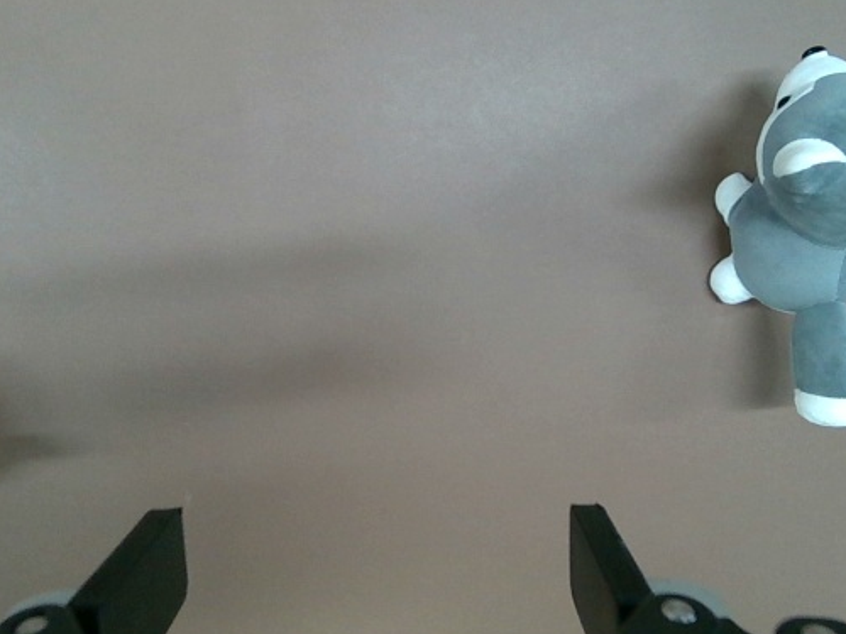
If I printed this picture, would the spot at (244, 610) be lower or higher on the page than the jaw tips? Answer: lower
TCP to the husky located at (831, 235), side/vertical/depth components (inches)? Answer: 11.6 inches to the right, then 2.2 inches up, then 11.3 inches forward
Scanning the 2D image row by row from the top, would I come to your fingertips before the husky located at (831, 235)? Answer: no
